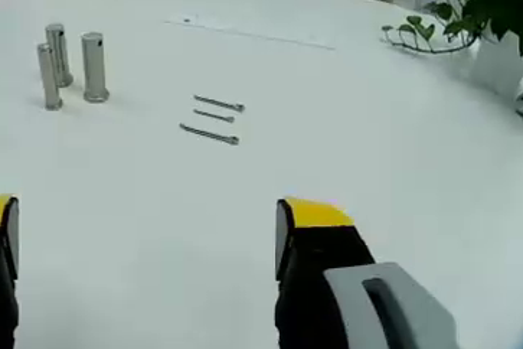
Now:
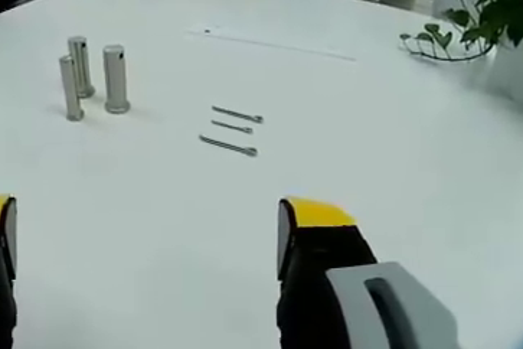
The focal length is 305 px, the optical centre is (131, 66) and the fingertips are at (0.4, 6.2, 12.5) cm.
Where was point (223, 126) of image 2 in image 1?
[204, 115]
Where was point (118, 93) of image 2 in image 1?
[97, 81]
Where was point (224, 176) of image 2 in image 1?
[207, 166]
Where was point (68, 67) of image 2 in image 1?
[46, 55]
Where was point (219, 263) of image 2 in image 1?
[206, 252]
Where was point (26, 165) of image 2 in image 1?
[7, 156]
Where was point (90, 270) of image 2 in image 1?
[76, 261]
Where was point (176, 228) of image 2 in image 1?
[160, 218]
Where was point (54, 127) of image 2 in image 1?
[32, 117]
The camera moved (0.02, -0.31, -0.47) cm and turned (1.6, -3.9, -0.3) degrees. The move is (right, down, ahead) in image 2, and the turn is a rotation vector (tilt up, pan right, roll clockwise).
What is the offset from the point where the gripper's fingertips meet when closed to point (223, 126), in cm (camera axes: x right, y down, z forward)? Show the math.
Match in image 1: (204, 115)
Lens distortion: small
With the camera's turn undone = (204, 115) rotated by (-1.6, 3.9, 0.3) degrees = (226, 125)
Shift in x = 226 - 223 = 3 px, too small to triangulate
Estimated depth ≈ 27.1 cm
Right of the camera ≈ 8.5 cm
Down from the camera ≈ 5.5 cm
Offset = (right, down, depth) - fingertips = (8.5, 5.5, 27.1) - (0.4, 6.2, 12.5) = (8.1, -0.7, 14.6) cm
If I closed now, would that point be between the fingertips? no
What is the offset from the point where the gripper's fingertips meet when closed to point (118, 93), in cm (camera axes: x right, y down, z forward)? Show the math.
Match in image 1: (97, 81)
Lens distortion: small
With the camera's turn undone = (97, 81) rotated by (-1.6, 3.9, 0.3) degrees = (118, 89)
Shift in y = 89 - 93 = -4 px, too small to triangulate
Estimated depth ≈ 29.3 cm
Right of the camera = (x - centre x) * depth / focal length = (118 - 131) * 29.3 / 305 = -1.2 cm
Down from the camera = (y - centre y) * depth / focal length = (93 - 66) * 29.3 / 305 = 2.6 cm
Offset = (right, down, depth) - fingertips = (-1.2, 2.6, 29.3) - (0.4, 6.2, 12.5) = (-1.6, -3.6, 16.8) cm
If I closed now, would that point be between the fingertips? no
